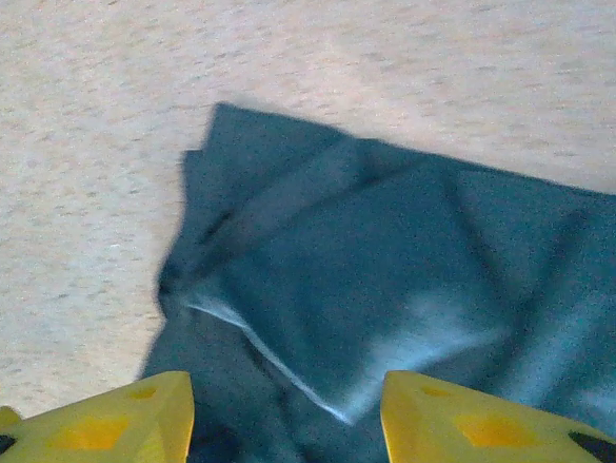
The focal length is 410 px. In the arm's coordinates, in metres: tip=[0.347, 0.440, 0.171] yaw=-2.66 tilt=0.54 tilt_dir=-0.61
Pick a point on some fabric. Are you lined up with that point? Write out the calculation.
Fabric: pixel (336, 259)
Going straight down, the gripper lands at: (341, 321)
Gap right in the picture ≈ -0.004 m
Gap up in the picture ≈ 0.026 m
Picture right, in the arm's axes = (cos(yaw), sin(yaw)) = (cos(-2.66), sin(-2.66)) = (-0.886, -0.463)
Picture up, in the arm's axes = (-sin(yaw), cos(yaw)) = (0.463, -0.886)
Move = gap right × picture right + gap up × picture up = -0.004 × (-0.886, -0.463) + 0.026 × (0.463, -0.886) = (0.016, -0.021) m
New position = tip + move = (0.347, 0.440) + (0.016, -0.021) = (0.363, 0.419) m
Length of the move = √(0.016² + (-0.021)²) = 0.026 m
Lined up (within 0.02 m)? 0.026 ≥ 0.02, so no
